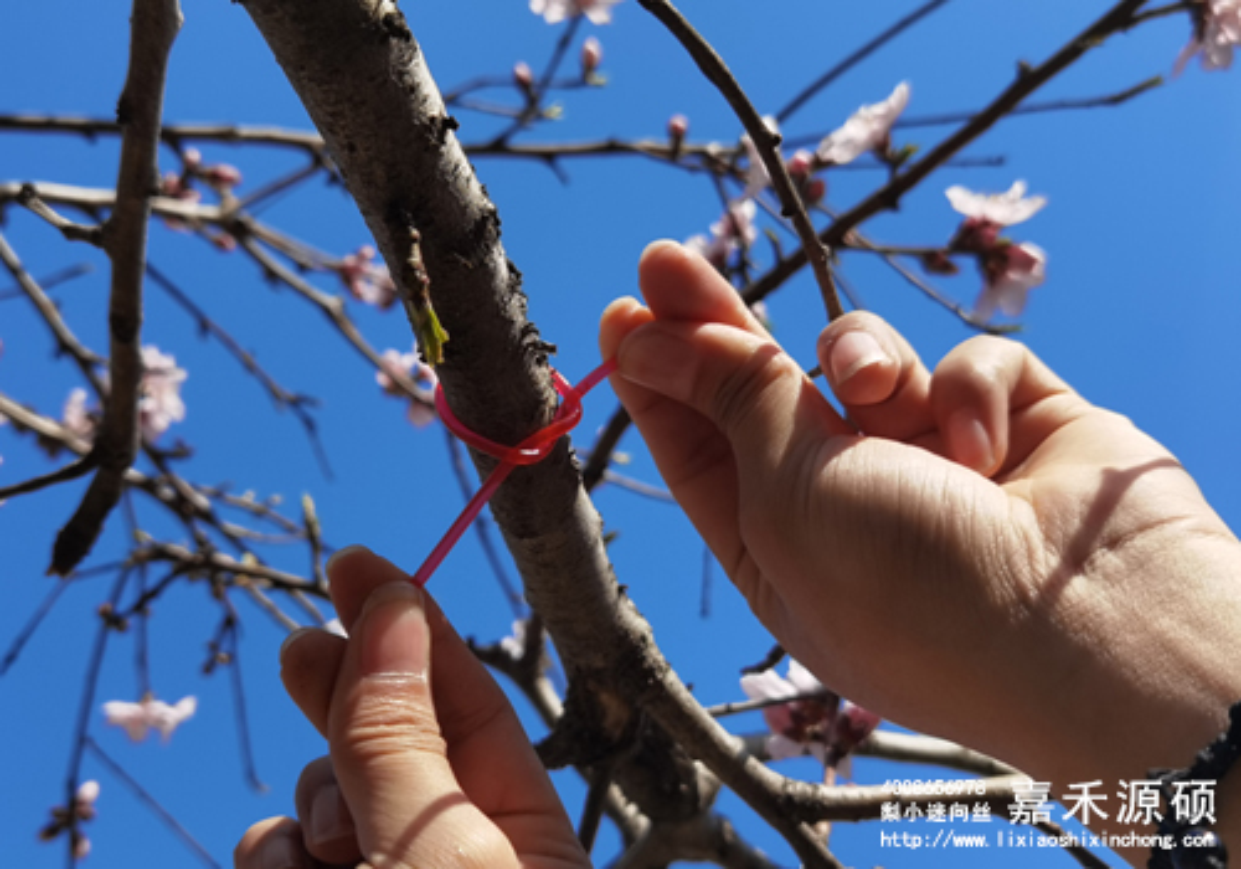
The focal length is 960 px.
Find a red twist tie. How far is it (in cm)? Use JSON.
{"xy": [507, 455], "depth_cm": 17.8}
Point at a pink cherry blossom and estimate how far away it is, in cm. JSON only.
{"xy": [864, 130], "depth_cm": 29.2}
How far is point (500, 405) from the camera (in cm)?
17.6
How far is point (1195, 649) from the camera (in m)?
0.17
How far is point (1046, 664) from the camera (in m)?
0.18
